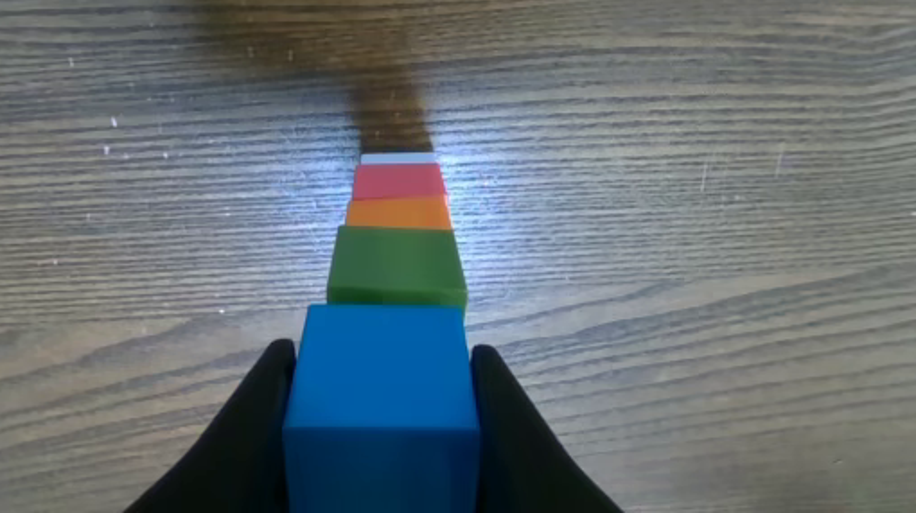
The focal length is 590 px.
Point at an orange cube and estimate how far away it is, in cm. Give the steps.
Location: (415, 210)
Opposite edges: (347, 214), (448, 214)
Apparent span = 448 - 347 = 101 px
Real span ~ 2.3 cm
Depth = focal length * real span / apparent span = 590 * 2.3 / 101 = 13.4 cm
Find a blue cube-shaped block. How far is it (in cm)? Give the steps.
Location: (379, 429)
Opposite edges: (288, 408), (475, 408)
Apparent span = 475 - 288 = 187 px
Real span ~ 2.4 cm
Depth = focal length * real span / apparent span = 590 * 2.4 / 187 = 7.6 cm
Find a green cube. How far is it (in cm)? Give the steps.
Location: (396, 268)
Opposite edges: (334, 264), (463, 269)
Apparent span = sqrt((463 - 334)**2 + (269 - 264)**2) = 129 px
Real span ~ 2.5 cm
Depth = focal length * real span / apparent span = 590 * 2.5 / 129 = 11.4 cm
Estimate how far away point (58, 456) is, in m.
0.254
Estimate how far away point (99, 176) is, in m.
0.208
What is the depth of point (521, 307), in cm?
22.8
